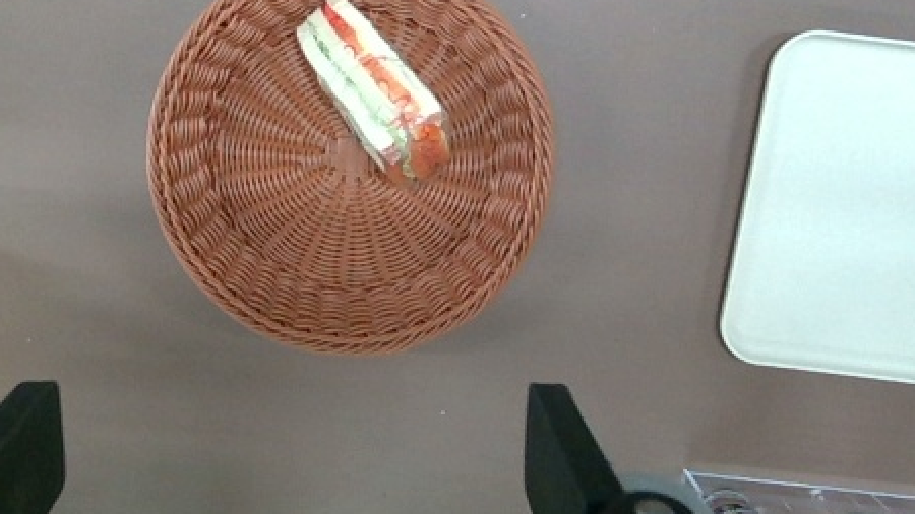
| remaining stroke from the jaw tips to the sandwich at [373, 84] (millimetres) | 368 |
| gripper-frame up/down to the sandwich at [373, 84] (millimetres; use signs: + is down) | -31 |
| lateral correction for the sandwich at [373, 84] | right |
